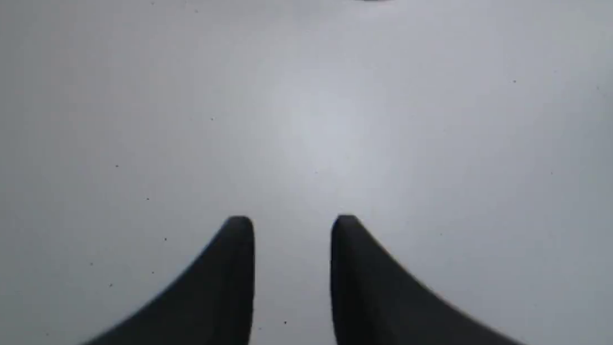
Is it the surface at column 463, row 324 or the surface at column 98, row 138 that's farther from the camera?
A. the surface at column 98, row 138 B. the surface at column 463, row 324
Answer:
A. the surface at column 98, row 138
Distance of the surface at column 170, row 8 from the lens?
A. 46 centimetres B. 28 centimetres C. 17 centimetres
Answer:
B. 28 centimetres
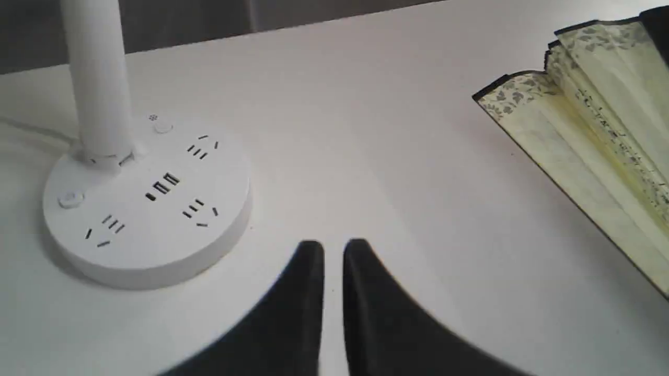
Is it the surface at column 487, row 234 or the surface at column 428, row 334 that's farther from the camera?
A. the surface at column 487, row 234 B. the surface at column 428, row 334
Answer:
A. the surface at column 487, row 234
Distance of the surface at column 541, row 264 from the lens?
A. 38 centimetres B. 22 centimetres
Answer:
A. 38 centimetres
